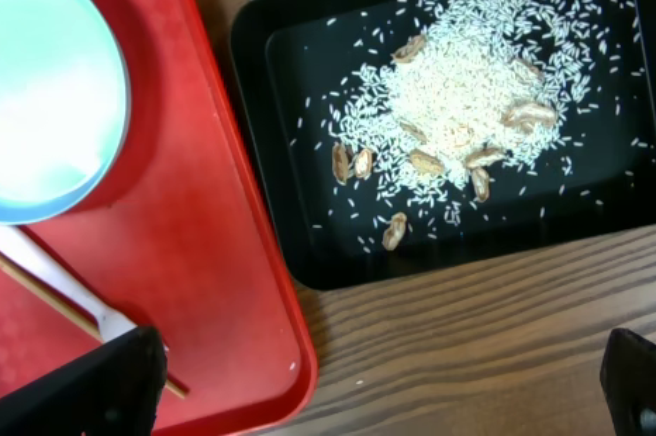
fingertip approach distance the shallow black tray at (294, 55) (centimetres) ... 24.9
the shallow black tray at (294, 55) left-right relation to gripper ... left
